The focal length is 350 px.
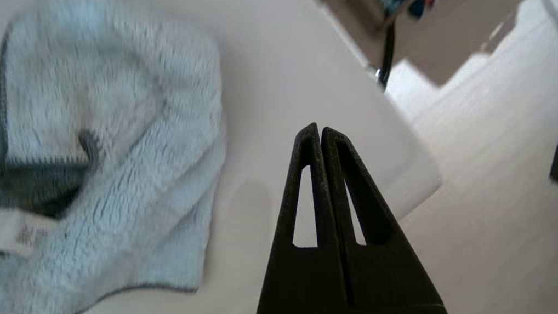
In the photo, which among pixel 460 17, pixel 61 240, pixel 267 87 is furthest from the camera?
pixel 460 17

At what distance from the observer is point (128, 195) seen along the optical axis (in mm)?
177

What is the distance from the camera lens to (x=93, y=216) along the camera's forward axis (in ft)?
0.572

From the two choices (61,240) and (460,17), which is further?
(460,17)

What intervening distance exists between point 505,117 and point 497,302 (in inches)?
22.77

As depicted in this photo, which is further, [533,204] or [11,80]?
[533,204]

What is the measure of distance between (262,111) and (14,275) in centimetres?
15.5

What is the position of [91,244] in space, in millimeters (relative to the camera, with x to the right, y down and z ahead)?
(-91, 42, 177)

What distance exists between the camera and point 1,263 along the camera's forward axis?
185mm

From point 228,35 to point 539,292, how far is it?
4.314 feet

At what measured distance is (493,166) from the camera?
1.038 metres

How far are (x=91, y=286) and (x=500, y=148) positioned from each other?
114.7cm

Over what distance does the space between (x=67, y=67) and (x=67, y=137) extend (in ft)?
0.123

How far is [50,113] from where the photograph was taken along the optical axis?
0.643 ft

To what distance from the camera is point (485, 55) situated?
39.76 inches

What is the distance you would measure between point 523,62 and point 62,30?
121.1 cm

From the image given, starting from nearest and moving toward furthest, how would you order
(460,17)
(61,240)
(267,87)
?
(61,240) < (267,87) < (460,17)

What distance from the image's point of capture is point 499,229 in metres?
1.055

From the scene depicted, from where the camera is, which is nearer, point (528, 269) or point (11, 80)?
point (11, 80)

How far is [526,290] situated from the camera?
3.533 feet

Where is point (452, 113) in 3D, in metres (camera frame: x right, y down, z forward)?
(0.516, -0.129, 1.018)

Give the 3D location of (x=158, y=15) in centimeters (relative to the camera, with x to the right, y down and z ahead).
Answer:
(-6.6, -7.7, 19.4)

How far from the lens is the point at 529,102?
102.9 cm
